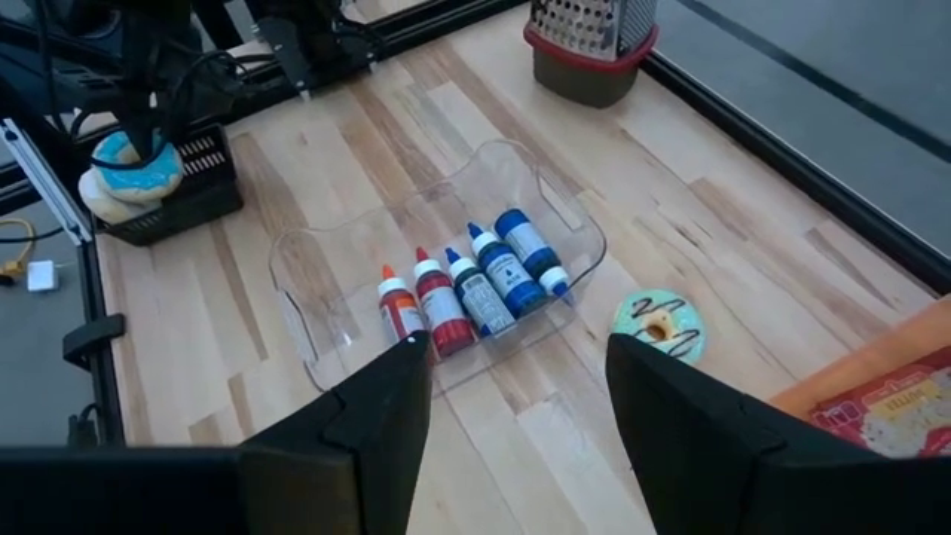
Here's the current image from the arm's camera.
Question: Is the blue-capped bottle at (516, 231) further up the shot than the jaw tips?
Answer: Yep.

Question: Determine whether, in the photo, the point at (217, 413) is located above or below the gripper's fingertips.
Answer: Below.

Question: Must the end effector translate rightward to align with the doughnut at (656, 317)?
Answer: Yep.

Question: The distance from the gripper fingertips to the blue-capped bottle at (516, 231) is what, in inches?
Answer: 15.3in.

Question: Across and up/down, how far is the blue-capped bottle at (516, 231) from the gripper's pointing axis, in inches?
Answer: 1.1in to the right and 3.2in down.

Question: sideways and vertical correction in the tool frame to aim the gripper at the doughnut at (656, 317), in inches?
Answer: 6.0in to the right and 5.5in down.

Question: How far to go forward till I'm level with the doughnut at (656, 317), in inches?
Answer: 11.8in.

